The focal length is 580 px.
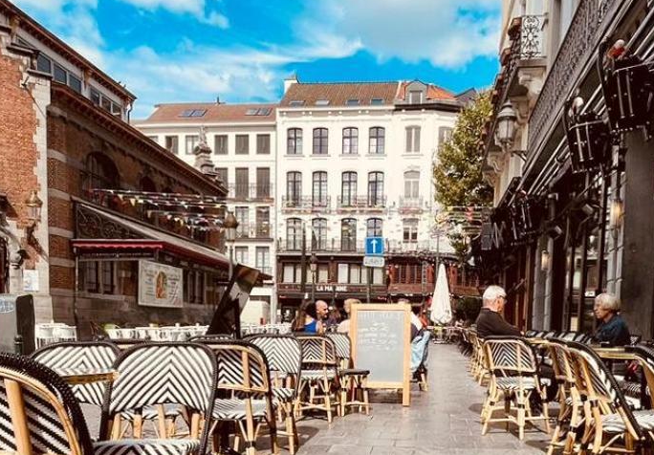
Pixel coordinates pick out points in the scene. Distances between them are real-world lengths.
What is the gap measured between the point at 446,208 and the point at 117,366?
24682 millimetres

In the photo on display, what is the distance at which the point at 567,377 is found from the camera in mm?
4245

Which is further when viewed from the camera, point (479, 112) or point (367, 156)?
point (367, 156)

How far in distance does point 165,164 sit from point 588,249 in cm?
2103

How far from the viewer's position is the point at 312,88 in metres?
49.2

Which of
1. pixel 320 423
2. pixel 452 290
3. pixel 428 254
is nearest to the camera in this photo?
pixel 320 423

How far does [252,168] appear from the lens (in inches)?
1769

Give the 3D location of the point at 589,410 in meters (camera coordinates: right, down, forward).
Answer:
(1.81, 1.26, 3.66)

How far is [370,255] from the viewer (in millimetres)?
38807

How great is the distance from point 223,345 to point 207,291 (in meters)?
25.4

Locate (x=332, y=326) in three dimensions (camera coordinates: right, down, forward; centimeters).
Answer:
(14, 194, 1072)

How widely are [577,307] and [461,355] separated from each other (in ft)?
30.6

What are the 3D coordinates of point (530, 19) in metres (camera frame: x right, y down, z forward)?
(4.73, -4.55, 14.08)

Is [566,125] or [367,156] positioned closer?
[566,125]

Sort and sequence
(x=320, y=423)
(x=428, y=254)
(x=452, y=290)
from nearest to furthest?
(x=320, y=423) → (x=452, y=290) → (x=428, y=254)

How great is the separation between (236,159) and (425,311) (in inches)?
1209

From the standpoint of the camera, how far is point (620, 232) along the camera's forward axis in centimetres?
775

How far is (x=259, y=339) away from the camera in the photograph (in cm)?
542

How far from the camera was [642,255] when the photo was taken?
729 cm

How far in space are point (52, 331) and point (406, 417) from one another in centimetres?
1398

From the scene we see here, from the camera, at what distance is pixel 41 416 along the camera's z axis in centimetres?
183

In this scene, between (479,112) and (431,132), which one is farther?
(431,132)

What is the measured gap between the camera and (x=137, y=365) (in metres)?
3.66
